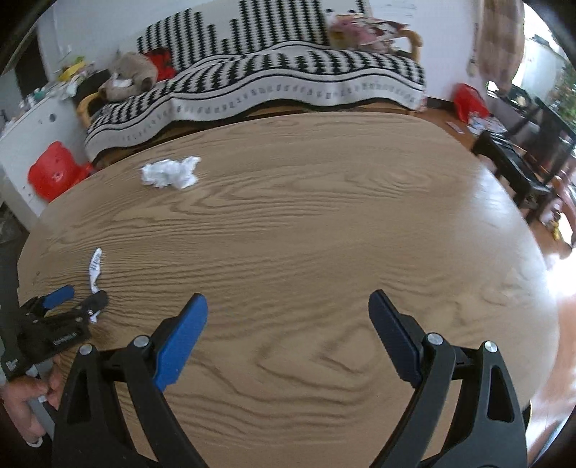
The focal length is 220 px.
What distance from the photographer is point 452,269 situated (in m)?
0.170

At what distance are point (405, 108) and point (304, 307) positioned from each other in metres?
0.967

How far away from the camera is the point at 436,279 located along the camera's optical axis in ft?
0.547

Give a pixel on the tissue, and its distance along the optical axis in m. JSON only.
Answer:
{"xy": [169, 173], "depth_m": 0.264}

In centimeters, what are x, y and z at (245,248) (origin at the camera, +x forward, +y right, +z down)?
(20.7, -4.1, 1.2)

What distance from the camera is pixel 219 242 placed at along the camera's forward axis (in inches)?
8.42

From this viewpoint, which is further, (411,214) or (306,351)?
(411,214)

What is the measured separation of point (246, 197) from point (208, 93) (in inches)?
27.07

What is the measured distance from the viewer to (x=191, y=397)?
0.128 meters

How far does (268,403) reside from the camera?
12.6 centimetres

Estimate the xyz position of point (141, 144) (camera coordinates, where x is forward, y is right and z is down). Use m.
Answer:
(0.761, -0.657, -0.405)

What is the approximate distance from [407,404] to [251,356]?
5.01 inches

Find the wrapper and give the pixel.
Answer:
[94, 270]

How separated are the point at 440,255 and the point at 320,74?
763 millimetres

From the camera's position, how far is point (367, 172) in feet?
0.837

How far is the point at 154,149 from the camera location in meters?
0.362

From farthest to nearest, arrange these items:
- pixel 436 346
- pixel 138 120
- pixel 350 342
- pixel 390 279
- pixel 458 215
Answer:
pixel 138 120
pixel 458 215
pixel 390 279
pixel 350 342
pixel 436 346

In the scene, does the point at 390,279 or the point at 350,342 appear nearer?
the point at 350,342

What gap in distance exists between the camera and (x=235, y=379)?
13.9 cm
